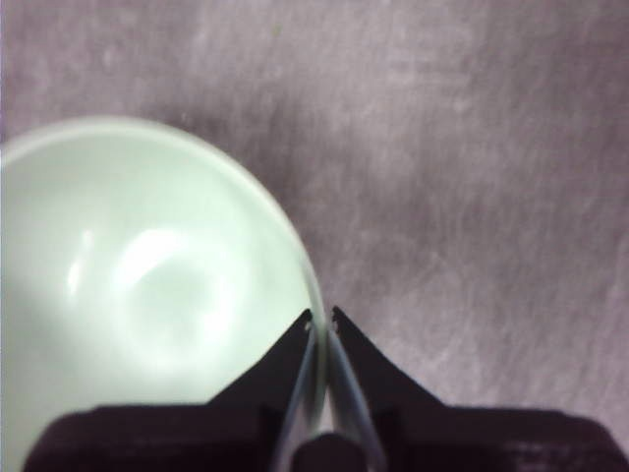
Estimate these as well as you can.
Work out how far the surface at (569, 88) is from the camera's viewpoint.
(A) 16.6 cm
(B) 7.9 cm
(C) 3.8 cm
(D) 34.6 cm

A

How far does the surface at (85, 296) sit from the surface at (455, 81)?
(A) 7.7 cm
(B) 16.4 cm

B

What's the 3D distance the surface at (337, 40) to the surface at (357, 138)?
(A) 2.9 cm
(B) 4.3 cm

B

